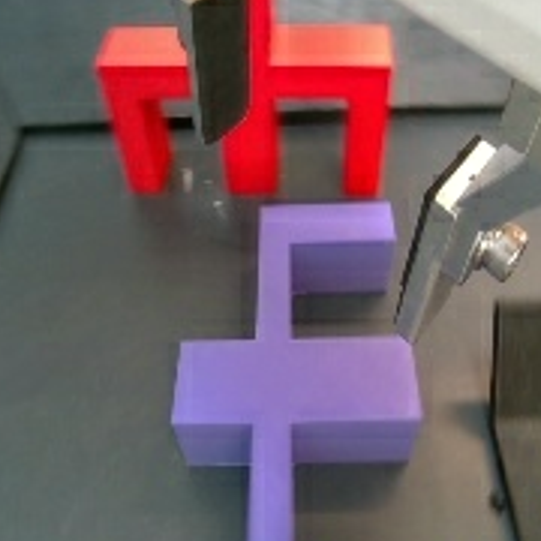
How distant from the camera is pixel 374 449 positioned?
19.8 centimetres

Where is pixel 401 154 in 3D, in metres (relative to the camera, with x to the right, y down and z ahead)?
(0.085, -0.056, 0.307)

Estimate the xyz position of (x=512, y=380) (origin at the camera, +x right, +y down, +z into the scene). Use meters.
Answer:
(0.106, 0.036, 0.201)

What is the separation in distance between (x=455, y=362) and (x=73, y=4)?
297 millimetres

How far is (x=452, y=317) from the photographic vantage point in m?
0.242

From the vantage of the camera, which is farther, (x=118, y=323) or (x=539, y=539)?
(x=118, y=323)

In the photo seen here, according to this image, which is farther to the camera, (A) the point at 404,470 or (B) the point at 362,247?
(B) the point at 362,247

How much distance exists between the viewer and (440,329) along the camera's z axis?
0.238m

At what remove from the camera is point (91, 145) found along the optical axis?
1.077 ft

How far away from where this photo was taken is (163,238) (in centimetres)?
28.1

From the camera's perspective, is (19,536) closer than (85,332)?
Yes

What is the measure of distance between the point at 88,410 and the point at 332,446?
4.64 inches

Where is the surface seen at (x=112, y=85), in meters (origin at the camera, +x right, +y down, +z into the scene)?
(-0.085, -0.075, 0.259)

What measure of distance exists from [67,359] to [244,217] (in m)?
0.115

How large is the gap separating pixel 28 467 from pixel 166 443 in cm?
6.3

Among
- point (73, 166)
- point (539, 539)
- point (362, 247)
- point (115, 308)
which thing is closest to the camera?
point (539, 539)

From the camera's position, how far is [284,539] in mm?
162

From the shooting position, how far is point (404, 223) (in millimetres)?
277

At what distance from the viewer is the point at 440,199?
11.1cm

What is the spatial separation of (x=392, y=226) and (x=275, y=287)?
0.064 metres

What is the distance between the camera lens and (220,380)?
0.643 feet

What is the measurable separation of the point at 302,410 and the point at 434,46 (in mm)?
223

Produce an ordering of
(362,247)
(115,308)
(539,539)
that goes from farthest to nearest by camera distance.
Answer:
(115,308) > (362,247) > (539,539)
